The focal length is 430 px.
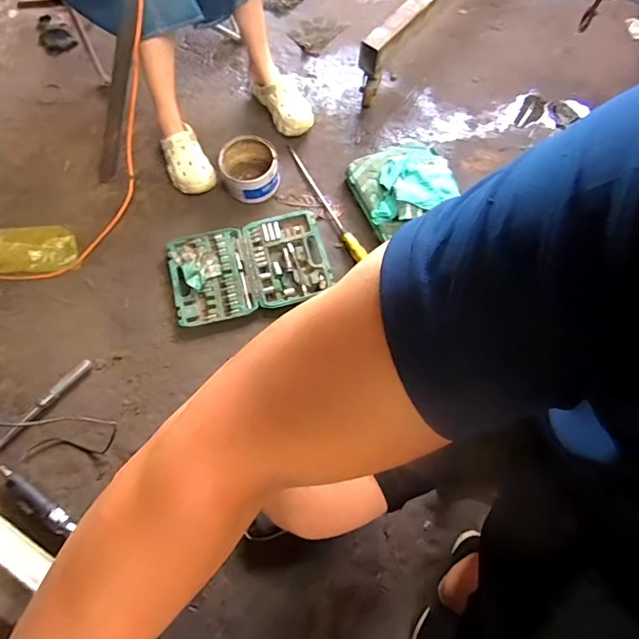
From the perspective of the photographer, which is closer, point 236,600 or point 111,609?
point 111,609

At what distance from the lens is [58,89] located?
1306 mm

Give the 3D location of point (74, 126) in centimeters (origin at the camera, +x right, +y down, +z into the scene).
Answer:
(-72.7, -57.0, 126.9)

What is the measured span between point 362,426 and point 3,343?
1123 millimetres

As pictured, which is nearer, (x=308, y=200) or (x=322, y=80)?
(x=308, y=200)

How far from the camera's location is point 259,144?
118.0cm

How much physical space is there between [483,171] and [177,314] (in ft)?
3.090

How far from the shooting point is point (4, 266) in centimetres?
107.0

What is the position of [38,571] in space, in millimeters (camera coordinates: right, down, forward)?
(-277, 249, 423)

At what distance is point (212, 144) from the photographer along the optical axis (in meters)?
1.303

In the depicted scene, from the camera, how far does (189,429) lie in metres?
0.231

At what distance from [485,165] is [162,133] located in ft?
2.997

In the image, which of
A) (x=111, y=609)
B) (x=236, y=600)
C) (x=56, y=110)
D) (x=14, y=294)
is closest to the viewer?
(x=111, y=609)

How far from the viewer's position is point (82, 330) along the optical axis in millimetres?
1041

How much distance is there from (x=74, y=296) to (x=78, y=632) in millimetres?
982

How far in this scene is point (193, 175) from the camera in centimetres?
114.9

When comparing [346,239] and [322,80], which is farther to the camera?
[322,80]

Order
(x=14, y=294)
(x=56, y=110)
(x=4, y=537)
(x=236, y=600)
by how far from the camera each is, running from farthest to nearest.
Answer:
(x=56, y=110), (x=14, y=294), (x=236, y=600), (x=4, y=537)

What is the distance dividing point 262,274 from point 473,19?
121.5 centimetres

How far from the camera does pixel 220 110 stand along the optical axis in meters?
1.305

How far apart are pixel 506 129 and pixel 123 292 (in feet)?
3.982

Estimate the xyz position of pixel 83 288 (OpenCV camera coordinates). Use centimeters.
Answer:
(-59.4, -7.8, 107.6)

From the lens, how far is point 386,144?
1.272 metres
